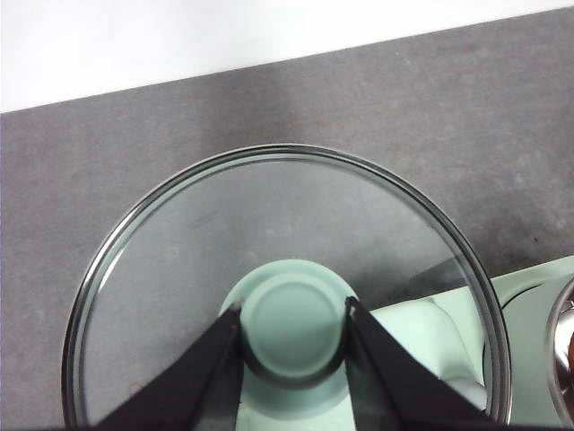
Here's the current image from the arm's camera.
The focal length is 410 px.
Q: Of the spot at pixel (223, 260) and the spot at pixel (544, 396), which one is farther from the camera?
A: the spot at pixel (223, 260)
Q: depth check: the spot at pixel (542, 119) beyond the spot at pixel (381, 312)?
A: yep
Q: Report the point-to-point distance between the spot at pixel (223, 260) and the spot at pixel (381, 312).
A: 7.0 inches
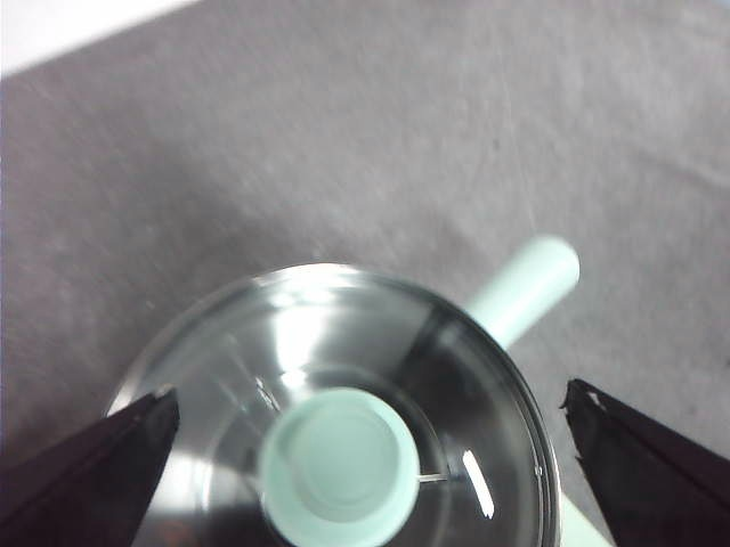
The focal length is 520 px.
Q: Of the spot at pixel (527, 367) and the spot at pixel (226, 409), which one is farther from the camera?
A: the spot at pixel (527, 367)
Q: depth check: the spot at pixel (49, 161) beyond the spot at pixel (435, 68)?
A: nope
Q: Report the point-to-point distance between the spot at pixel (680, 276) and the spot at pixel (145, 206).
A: 16.0 inches
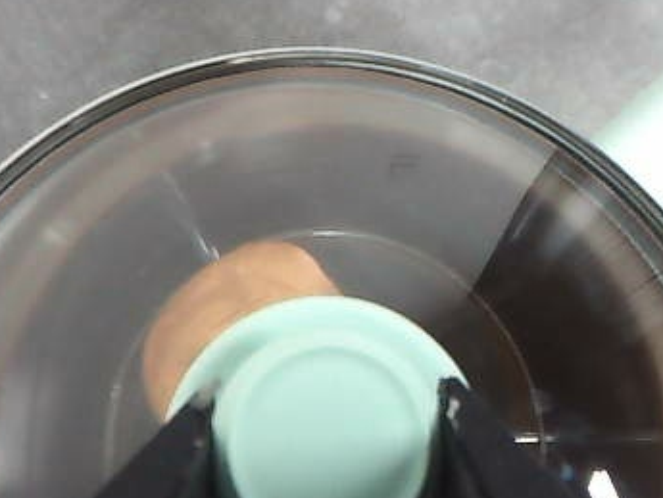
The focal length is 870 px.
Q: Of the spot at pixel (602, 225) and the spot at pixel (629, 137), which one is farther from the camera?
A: the spot at pixel (629, 137)
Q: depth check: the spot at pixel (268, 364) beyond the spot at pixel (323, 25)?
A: nope
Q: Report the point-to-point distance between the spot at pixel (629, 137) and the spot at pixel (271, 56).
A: 3.7 inches
